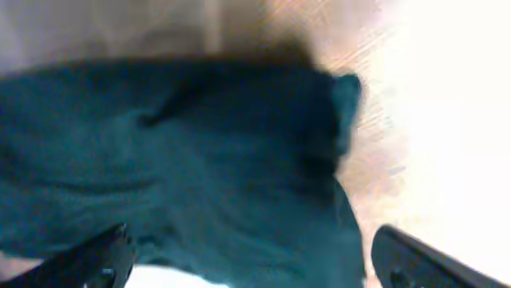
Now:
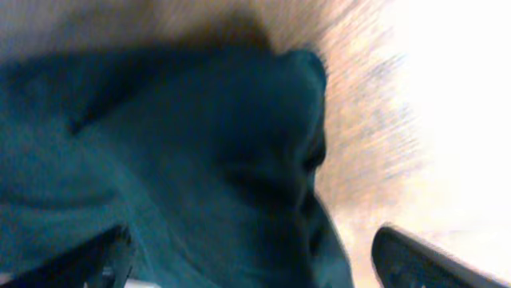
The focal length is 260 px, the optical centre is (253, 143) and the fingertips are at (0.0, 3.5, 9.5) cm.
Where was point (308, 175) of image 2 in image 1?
[336, 165]
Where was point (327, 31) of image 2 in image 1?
[359, 57]
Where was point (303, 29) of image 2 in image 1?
[342, 54]
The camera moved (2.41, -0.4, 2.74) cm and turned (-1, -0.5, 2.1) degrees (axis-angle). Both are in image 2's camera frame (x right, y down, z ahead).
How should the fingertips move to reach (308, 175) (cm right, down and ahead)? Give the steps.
In image 1: (336, 165)
Lens distortion: small
Without the rotation = (336, 165) rotated by (1, 0.5, -2.1) degrees = (339, 157)
Shift in x = 339 − 308 = 31 px
Pixels from centre = 339 − 253 = 86 px
Depth = (focal length × move right − pixels from centre × move ahead) ÷ shift = (260 × 2.41 − 86 × 2.74) ÷ 31 = (626.6 − 235.64) ÷ 31 = 390.96 ÷ 31 = 12.6 cm
Right of the camera = (x − centre x) × depth ÷ focal length = (308 − 253) × 12.6 ÷ 260 = 2.7 cm
Down from the camera = (y − centre y) × depth ÷ focal length = (175 − 143) × 12.6 ÷ 260 = 1.6 cm
From the fingertips = (right, down, depth) − fingertips = (2.7, 1.6, 12.6) − (0.0, 3.5, 9.5) = (2.7, -1.9, 3.1) cm
Between the fingers? no
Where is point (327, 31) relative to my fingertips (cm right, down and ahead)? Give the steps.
In image 1: (359, 57)
Lens distortion: small
Without the rotation = (359, 57) rotated by (1, 0.5, -2.1) degrees = (359, 48)
Shift in x = 359 − 327 = 32 px
Pixels from centre = 359 − 253 = 106 px
Depth = (focal length × move right − pixels from centre × move ahead) ÷ shift = (260 × 2.41 − 106 × 2.74) ÷ 32 = (626.6 − 290.44) ÷ 32 = 336.16 ÷ 32 = 10.5 cm
Right of the camera = (x − centre x) × depth ÷ focal length = (327 − 253) × 10.5 ÷ 260 = 3.0 cm
Down from the camera = (y − centre y) × depth ÷ focal length = (31 − 143) × 10.5 ÷ 260 = -4.5 cm
From the fingertips = (right, down, depth) − fingertips = (3.0, -4.5, 10.5) − (0.0, 3.5, 9.5) = (3.0, -8.0, 1.0) cm
Between the fingers? no
